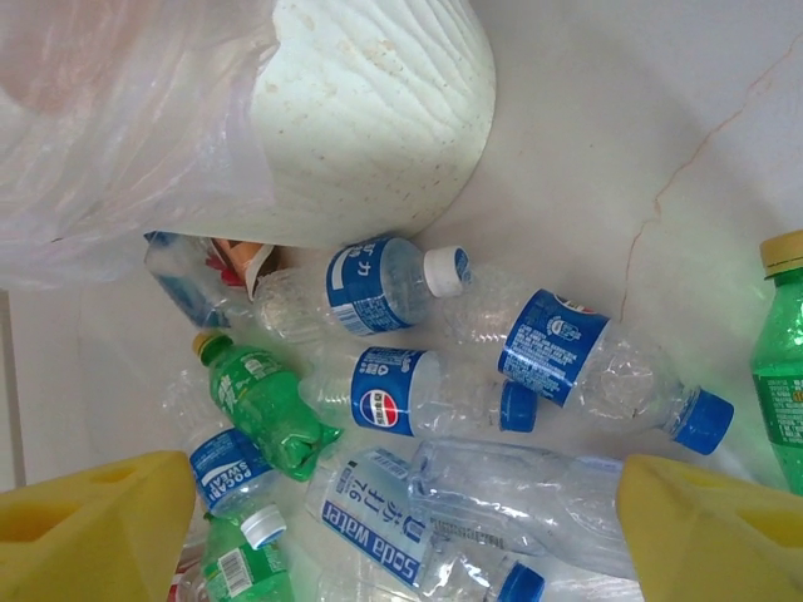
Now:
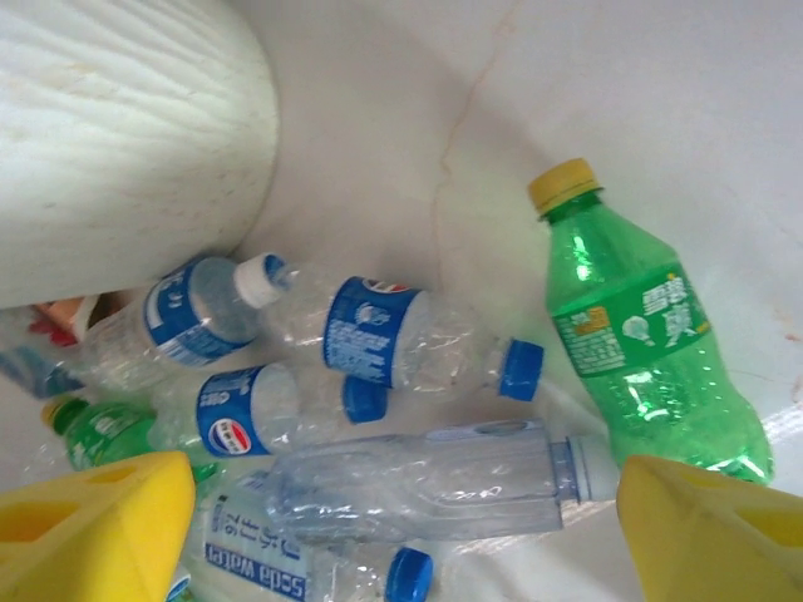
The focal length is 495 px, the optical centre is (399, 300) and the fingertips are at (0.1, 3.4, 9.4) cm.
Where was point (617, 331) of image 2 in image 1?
out of view
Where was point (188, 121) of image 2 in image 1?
[436, 110]
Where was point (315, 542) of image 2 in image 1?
[445, 530]
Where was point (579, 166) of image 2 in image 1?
out of view
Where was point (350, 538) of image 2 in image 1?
[486, 537]
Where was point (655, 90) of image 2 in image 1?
out of view
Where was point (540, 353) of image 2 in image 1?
[730, 409]
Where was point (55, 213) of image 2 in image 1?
[321, 166]
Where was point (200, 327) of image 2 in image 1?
[380, 300]
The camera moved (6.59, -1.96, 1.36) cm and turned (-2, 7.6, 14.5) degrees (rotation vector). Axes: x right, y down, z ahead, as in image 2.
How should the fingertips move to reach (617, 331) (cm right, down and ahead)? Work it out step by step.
Same point in image 1: out of view, so can't triangulate
Depth by eye: about 20.2 cm
Right of the camera = (x - centre x) * depth / focal length = (617 - 399) * 20.2 / 495 = 8.9 cm
Down from the camera = (y - centre y) * depth / focal length = (331 - 300) * 20.2 / 495 = 1.3 cm
Offset = (right, down, depth) - fingertips = (8.9, 1.3, 20.2) - (0.1, 3.4, 9.4) = (8.8, -2.1, 10.8) cm
Would closing now pinch that exact spot? no
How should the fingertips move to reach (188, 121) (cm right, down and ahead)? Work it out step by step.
Same point in image 1: (436, 110)
Lens distortion: small
Corrected for the turn = (436, 110) rotated by (2, -7.6, -14.5) degrees = (319, 94)
Shift in x = 319 - 188 = 131 px
Pixels from centre = 319 - 399 = -80 px
Depth = (focal length * move right - pixels from centre * move ahead) / shift = (495 * 6.59 - (-80) * 1.36) / 131 = (3262.05 - (-108.8)) / 131 = 3370.85 / 131 = 25.7 cm
Right of the camera = (x - centre x) * depth / focal length = (188 - 399) * 25.7 / 495 = -11.0 cm
Down from the camera = (y - centre y) * depth / focal length = (121 - 300) * 25.7 / 495 = -9.3 cm
Offset = (right, down, depth) - fingertips = (-11.0, -9.3, 25.7) - (0.1, 3.4, 9.4) = (-11.1, -12.7, 16.3) cm
Would closing now pinch that exact spot? no
